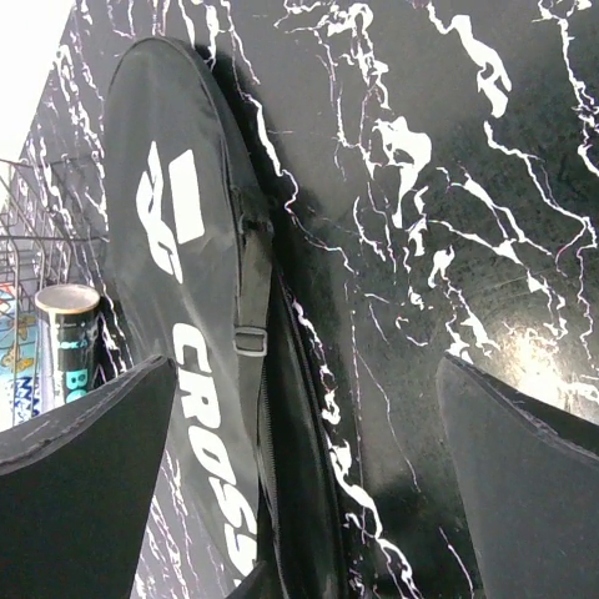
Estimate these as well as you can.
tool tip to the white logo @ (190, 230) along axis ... 19 cm
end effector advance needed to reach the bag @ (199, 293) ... 16 cm
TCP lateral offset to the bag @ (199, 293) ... left 8 cm
